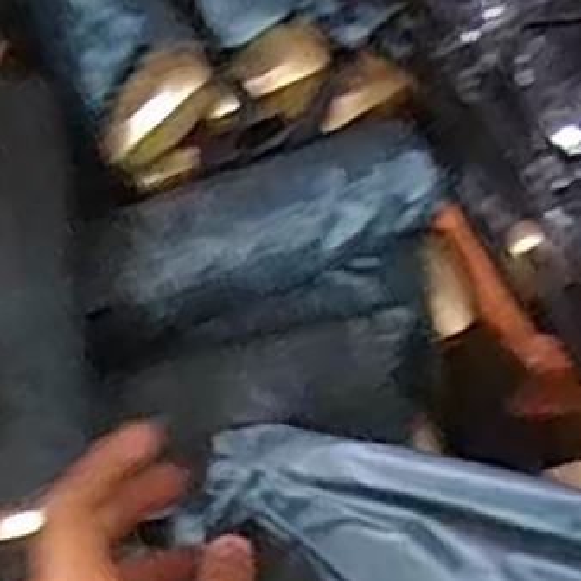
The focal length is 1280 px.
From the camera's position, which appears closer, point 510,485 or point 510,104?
point 510,485

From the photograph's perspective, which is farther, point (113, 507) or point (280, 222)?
point (280, 222)

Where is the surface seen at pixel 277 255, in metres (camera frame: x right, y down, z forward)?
(-0.005, -0.013, 0.474)

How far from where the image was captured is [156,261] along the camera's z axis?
470 mm

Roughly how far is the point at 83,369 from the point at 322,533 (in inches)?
4.33

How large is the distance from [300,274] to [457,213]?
0.084 meters

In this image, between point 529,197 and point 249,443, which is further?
point 529,197

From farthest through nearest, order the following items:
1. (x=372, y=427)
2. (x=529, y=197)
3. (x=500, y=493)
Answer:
(x=529, y=197) → (x=372, y=427) → (x=500, y=493)

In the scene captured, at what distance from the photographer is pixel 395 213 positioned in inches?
19.04

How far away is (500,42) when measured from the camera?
0.552m

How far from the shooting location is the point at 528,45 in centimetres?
54.9

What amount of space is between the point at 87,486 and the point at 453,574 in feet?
0.355

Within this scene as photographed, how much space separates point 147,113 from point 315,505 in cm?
17.0

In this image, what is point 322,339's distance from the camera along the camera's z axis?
45.8 centimetres

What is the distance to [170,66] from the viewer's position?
47.0cm

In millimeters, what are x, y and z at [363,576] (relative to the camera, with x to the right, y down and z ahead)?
(22, 83, 369)

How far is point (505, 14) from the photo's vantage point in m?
0.551

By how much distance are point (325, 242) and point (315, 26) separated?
3.47 inches

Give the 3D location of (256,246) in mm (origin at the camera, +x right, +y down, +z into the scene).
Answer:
(-12, -16, 471)

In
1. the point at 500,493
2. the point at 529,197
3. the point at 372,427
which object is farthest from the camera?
the point at 529,197

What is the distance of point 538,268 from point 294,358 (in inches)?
4.48

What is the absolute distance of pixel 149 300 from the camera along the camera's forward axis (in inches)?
18.41

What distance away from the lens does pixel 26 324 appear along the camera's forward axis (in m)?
0.436
